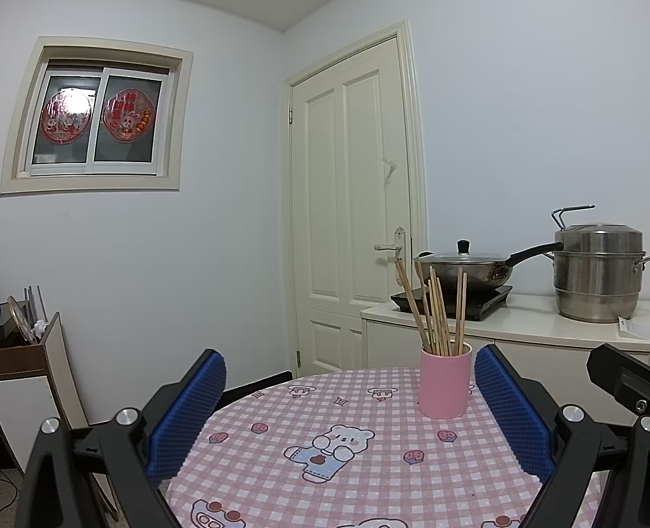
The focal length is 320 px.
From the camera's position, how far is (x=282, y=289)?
6.516 ft

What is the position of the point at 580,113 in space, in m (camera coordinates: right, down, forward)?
(0.871, -0.523, 0.733)

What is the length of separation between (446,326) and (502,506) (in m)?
0.31

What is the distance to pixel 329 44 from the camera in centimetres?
156.7

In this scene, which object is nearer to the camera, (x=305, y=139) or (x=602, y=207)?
(x=602, y=207)

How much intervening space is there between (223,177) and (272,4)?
4.030ft

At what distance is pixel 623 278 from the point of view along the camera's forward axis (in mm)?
486

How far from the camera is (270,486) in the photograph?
0.29 metres

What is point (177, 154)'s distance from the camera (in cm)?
149.5

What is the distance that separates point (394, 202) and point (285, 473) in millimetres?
1205

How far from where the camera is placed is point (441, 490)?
0.26 metres

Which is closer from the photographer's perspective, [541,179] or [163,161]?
[541,179]

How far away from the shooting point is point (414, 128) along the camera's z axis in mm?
1232

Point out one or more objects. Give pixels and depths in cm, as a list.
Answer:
- pink cup (444, 384): 41.0 cm
- pink checked cloth (349, 481): 30.2 cm

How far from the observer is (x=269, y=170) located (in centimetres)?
188.9

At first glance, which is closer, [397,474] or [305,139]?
[397,474]

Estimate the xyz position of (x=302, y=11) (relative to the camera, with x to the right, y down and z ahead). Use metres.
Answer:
(-0.198, -1.711, 1.651)

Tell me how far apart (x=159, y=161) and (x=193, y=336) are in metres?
0.97
